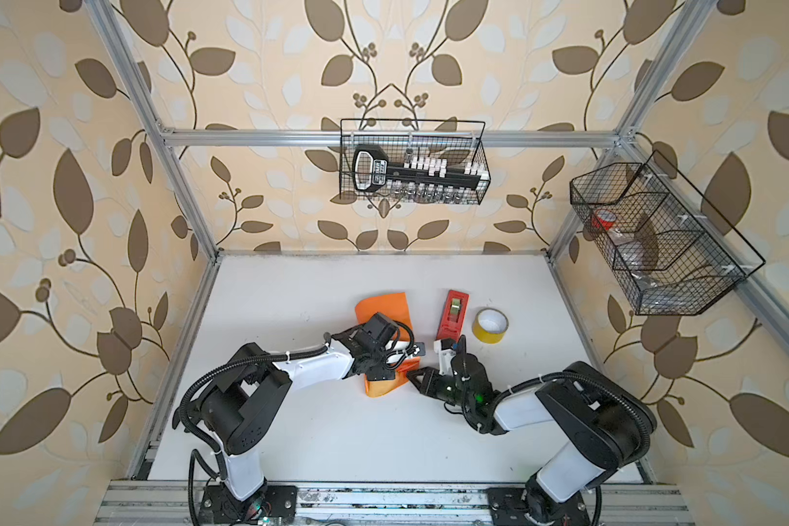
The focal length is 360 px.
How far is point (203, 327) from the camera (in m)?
1.07
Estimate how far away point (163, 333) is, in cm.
97.6
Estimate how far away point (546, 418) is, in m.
0.56
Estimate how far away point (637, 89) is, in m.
0.85
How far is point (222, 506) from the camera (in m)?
0.75
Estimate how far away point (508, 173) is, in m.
1.03
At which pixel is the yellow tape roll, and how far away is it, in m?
(490, 325), 1.031 m
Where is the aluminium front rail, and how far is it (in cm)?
(124, 505), 77.1 cm
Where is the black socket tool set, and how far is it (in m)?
(418, 178), 0.857 m
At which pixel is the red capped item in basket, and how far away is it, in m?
(600, 217), 0.883 m
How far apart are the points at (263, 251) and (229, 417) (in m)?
0.84
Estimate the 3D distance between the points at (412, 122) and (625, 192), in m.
0.55
